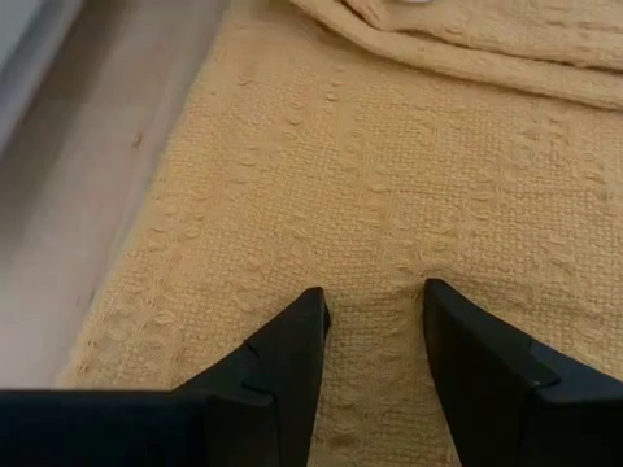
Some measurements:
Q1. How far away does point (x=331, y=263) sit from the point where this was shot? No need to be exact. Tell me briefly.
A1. About 11 centimeters from the camera.

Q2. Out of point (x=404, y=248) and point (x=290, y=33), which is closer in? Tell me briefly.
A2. Point (x=404, y=248) is in front.

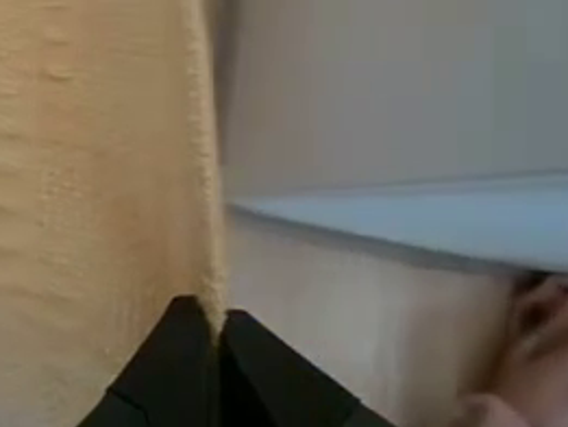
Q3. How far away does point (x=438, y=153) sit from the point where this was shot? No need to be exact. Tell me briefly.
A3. About 16 centimeters from the camera.

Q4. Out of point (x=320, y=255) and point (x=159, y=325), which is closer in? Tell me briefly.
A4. Point (x=159, y=325) is in front.

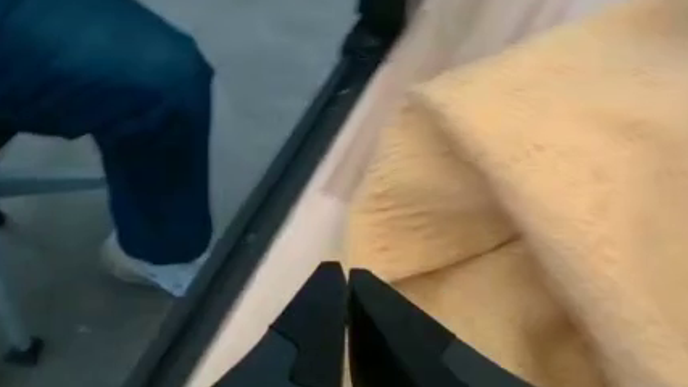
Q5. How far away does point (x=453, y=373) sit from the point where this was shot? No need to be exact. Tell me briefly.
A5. About 6 centimeters from the camera.

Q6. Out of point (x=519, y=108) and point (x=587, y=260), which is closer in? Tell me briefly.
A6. Point (x=587, y=260) is in front.

